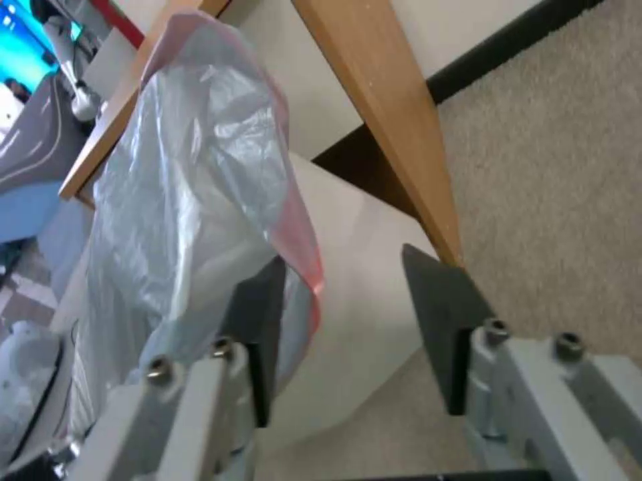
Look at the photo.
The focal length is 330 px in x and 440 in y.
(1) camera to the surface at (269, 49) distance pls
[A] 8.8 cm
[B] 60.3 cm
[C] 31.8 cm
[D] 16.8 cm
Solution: [C]
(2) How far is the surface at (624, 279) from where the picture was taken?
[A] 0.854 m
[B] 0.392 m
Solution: [B]
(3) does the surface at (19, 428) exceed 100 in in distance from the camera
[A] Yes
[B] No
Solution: [B]
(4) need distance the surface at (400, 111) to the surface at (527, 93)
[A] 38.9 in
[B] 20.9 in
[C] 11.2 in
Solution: [C]
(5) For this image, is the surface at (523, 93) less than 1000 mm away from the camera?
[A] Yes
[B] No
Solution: [A]
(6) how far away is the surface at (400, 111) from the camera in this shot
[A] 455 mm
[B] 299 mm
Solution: [A]
